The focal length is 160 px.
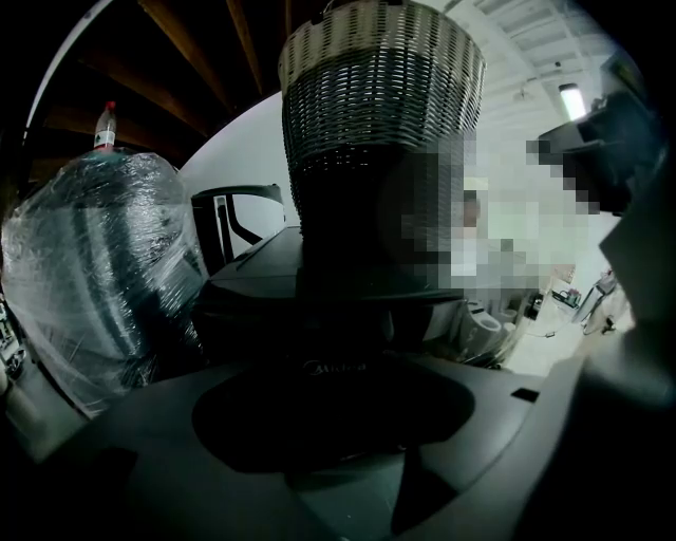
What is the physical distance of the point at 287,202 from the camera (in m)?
1.29

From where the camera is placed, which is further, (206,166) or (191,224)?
(206,166)

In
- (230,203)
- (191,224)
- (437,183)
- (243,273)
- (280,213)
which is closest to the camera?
(243,273)

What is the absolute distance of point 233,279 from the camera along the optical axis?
0.12m

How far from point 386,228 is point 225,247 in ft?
3.25

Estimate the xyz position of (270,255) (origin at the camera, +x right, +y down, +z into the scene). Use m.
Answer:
(-0.074, -0.019, 0.168)

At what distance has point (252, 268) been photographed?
0.445 ft

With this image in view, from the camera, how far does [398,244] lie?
0.554ft

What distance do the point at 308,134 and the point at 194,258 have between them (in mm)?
519

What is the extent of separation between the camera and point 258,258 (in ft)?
0.51

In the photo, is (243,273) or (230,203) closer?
(243,273)

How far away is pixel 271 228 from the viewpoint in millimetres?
958

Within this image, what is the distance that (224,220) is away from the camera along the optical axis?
792mm

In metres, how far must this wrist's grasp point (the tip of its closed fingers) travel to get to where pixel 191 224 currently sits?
0.64

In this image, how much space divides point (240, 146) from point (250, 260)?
5.283ft

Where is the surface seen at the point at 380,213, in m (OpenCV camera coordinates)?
(0.057, -0.077, 0.199)

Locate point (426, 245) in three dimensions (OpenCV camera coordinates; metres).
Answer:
(0.100, -0.030, 0.166)

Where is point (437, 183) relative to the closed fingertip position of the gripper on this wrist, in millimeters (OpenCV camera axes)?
(108, -156, 42)

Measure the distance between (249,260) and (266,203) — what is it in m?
0.91

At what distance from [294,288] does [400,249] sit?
0.12 m

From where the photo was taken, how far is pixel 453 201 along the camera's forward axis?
0.580 ft

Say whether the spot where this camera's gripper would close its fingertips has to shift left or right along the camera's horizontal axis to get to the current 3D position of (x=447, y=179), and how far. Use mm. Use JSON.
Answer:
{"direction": "right", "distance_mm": 125}

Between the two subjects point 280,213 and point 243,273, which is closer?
point 243,273

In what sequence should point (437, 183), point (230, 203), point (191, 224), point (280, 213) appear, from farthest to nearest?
point (280, 213) → point (230, 203) → point (191, 224) → point (437, 183)

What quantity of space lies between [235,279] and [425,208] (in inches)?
8.01

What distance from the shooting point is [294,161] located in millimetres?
232
